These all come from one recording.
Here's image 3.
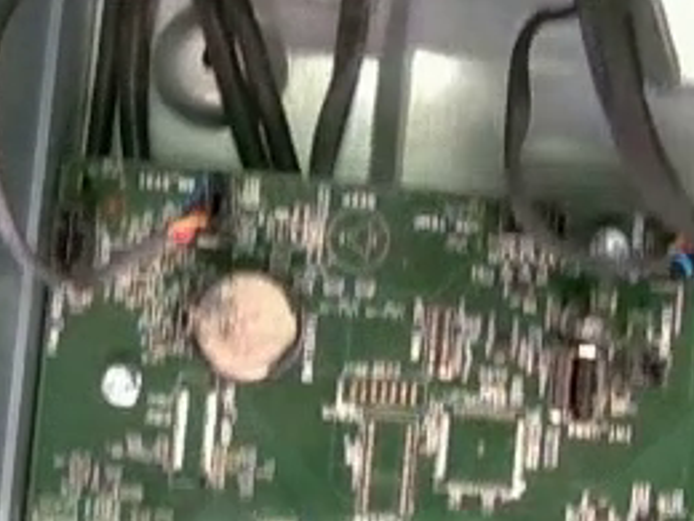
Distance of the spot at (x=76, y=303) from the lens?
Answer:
21.2 cm.
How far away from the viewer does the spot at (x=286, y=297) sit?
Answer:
20.6 cm.
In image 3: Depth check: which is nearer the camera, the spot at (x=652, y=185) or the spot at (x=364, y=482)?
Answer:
The spot at (x=652, y=185).
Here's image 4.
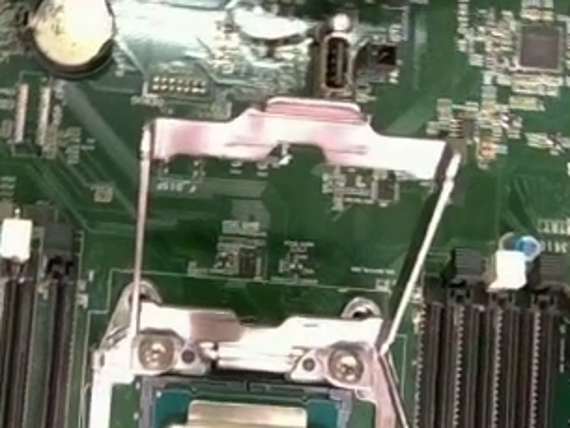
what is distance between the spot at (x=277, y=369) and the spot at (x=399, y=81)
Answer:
8.1 cm.
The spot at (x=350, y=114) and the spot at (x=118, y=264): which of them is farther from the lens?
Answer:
The spot at (x=118, y=264).
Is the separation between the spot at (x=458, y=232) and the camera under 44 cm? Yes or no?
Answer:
Yes.
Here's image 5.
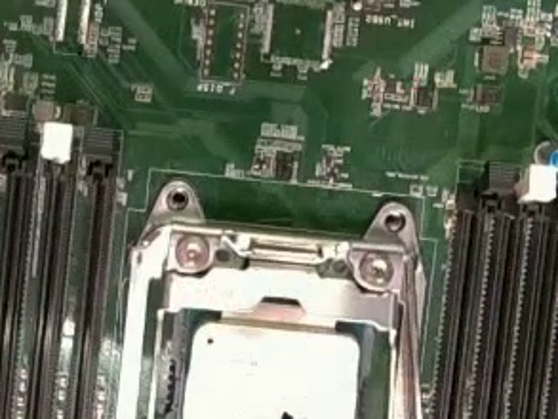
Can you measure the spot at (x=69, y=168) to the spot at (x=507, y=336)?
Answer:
11.9 cm.
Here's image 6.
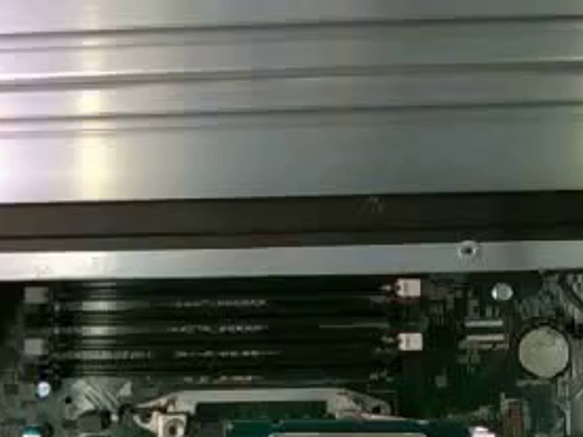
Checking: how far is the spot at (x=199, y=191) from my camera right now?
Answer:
38.3 cm.
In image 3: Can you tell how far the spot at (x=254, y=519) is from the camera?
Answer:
21.1 cm.
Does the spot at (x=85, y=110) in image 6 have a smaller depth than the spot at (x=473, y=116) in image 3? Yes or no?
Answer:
No.
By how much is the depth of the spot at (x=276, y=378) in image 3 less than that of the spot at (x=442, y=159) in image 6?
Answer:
16.7 cm.
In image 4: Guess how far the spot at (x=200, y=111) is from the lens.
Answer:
18.8 cm.
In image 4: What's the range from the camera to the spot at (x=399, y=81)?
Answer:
19.9 cm.
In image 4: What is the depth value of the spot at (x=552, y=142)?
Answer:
20.6 cm.
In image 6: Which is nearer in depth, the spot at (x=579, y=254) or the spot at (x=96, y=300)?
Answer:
The spot at (x=579, y=254).
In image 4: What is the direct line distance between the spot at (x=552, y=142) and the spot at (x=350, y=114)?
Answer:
8.8 cm.
